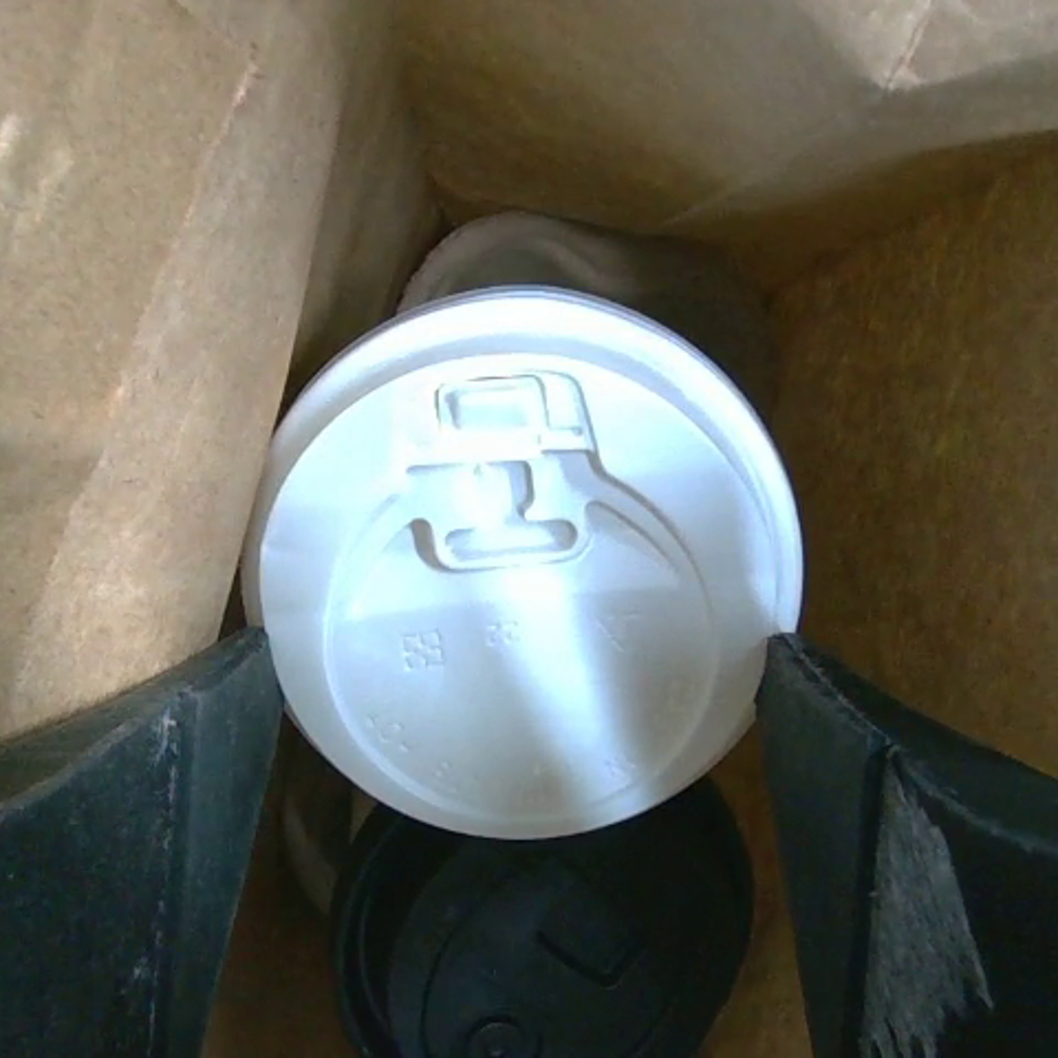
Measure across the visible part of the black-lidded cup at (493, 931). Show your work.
Physical size ≈ 7.1 cm
Opposite edges: (335, 942), (751, 914)
Size in the image = √((751 - 335)² + (942 - 914)²) = 417 px
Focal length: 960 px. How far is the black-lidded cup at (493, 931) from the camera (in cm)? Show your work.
Depth = focal length · physical size / size in the image = 960 · 7.1 / 417 = 16.3 cm
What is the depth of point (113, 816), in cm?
9.1
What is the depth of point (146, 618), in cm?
11.6
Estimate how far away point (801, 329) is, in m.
0.19
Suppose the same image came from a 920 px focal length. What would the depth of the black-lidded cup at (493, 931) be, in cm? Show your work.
Depth = focal length · physical size / size in the image = 920 · 7.1 / 417 = 15.7 cm
